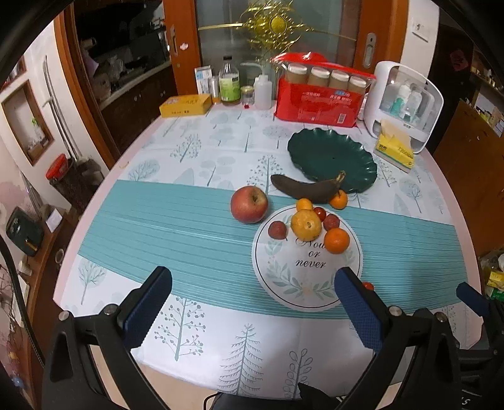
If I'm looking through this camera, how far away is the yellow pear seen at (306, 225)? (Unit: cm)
Approximately 30.5 centimetres.

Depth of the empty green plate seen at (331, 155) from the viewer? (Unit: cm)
Roughly 47.1 centimetres from the viewpoint.

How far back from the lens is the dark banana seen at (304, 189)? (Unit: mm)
356 millimetres.

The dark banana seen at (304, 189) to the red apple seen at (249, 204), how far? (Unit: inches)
They're about 4.5 inches apart.

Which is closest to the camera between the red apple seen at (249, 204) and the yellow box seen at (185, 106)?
The red apple is closest.

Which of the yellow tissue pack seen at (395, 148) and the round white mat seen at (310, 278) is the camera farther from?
The more distant is the yellow tissue pack.

